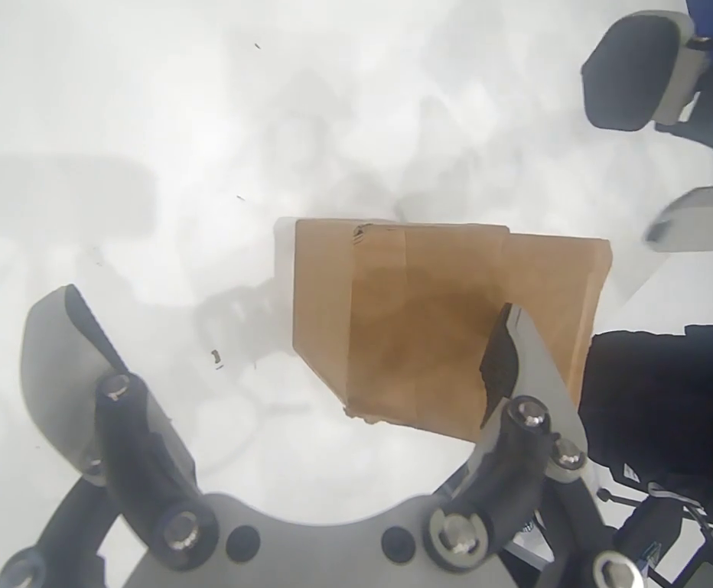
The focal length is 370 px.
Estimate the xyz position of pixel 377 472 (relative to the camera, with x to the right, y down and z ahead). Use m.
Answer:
(0.016, 0.133, 0.275)

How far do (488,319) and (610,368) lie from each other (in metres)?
0.95

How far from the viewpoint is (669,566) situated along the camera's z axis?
55.61 inches

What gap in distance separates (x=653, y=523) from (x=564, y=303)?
1.61 meters

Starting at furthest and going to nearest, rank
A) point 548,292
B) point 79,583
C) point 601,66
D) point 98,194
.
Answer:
point 601,66 > point 98,194 > point 548,292 > point 79,583

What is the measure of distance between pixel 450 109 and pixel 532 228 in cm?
11.6

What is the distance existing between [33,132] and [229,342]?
0.454ft

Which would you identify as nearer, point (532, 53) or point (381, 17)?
point (381, 17)

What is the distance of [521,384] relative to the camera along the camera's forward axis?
0.09 meters

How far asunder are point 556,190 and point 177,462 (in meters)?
0.32

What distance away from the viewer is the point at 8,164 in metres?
0.14

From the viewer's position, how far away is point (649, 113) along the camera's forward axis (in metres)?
0.20

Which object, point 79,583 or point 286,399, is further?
point 286,399

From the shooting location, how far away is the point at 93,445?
0.221ft

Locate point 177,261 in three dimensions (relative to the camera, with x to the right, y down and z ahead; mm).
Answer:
(-95, -17, 186)

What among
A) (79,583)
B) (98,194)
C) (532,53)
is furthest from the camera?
(532,53)

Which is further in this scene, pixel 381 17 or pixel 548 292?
pixel 381 17

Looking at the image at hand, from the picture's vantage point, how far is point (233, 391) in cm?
21.3

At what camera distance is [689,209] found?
0.12m

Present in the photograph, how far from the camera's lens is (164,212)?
0.18m

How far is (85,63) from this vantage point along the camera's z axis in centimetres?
15.1

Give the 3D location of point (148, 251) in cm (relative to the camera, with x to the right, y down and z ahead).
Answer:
(-10.7, -2.2, 17.9)

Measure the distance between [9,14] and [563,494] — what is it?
0.26 metres
